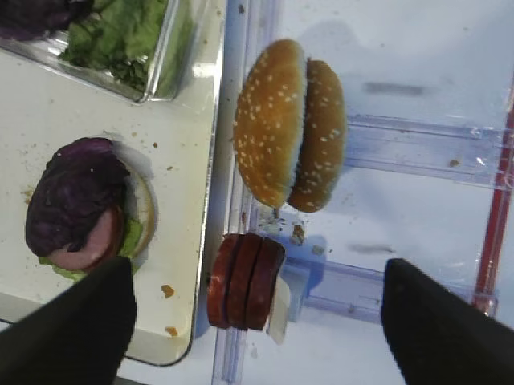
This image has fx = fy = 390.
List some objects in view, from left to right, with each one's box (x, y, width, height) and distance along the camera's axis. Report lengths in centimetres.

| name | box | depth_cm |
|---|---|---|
| clear plastic container | [0, 0, 211, 103] | 28.4 |
| white tray | [0, 0, 226, 365] | 30.4 |
| clear plastic tray | [0, 0, 211, 103] | 24.5 |
| purple cabbage leaf | [0, 0, 93, 41] | 31.3 |
| bottom burger bun | [25, 138, 130, 143] | 27.5 |
| purple cabbage leaf | [25, 138, 104, 119] | 27.8 |
| green lettuce | [39, 217, 104, 65] | 29.7 |
| round sausage slice | [48, 207, 75, 64] | 28.1 |
| green lettuce | [60, 0, 133, 92] | 28.4 |
| round sausage slice | [206, 234, 37, 95] | 24.2 |
| clear plastic tray | [212, 0, 302, 384] | 26.0 |
| clear plastic container | [212, 259, 171, 126] | 29.0 |
| round sausage slice | [227, 233, 36, 97] | 24.7 |
| bottom burger bun | [233, 39, 114, 174] | 18.7 |
| sesame burger bun | [234, 39, 73, 170] | 19.2 |
| clear plastic container | [245, 0, 269, 186] | 26.0 |
| round sausage slice | [246, 237, 39, 93] | 24.8 |
| sesame burger bun | [288, 60, 59, 153] | 19.6 |

